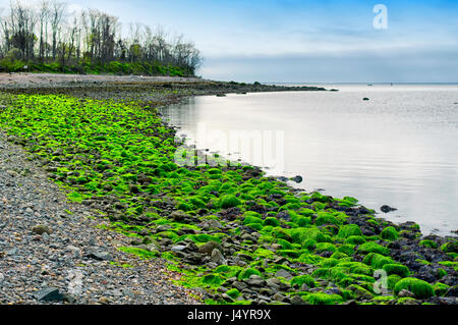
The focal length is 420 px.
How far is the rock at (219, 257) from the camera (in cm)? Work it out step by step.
Endpoints: (214, 248), (224, 264)
Real size ≈ 31.2 cm
Apparent size = sqrt((224 - 214)^2 + (264 - 248)^2) = 19 px
Distance from the camera = focal length * real size / apparent size = 420 * 31.2 / 19 = 689.7 cm
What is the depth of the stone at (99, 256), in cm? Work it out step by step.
Endpoints: (85, 255), (111, 258)
Real size ≈ 35.9 cm
Apparent size = sqrt((111 - 85)^2 + (258 - 255)^2) = 26 px
Distance from the camera = focal length * real size / apparent size = 420 * 35.9 / 26 = 579.9 cm
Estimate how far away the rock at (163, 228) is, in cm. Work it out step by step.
Endpoints: (156, 229), (171, 226)
Real size ≈ 29.7 cm
Apparent size = sqrt((171 - 156)^2 + (229 - 226)^2) = 15 px
Distance from the camera = focal length * real size / apparent size = 420 * 29.7 / 15 = 831.6 cm
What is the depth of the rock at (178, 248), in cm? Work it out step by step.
Endpoints: (170, 248), (186, 248)
Real size ≈ 26.2 cm
Apparent size = 186 - 170 = 16 px
Distance from the camera = focal length * real size / apparent size = 420 * 26.2 / 16 = 687.8 cm
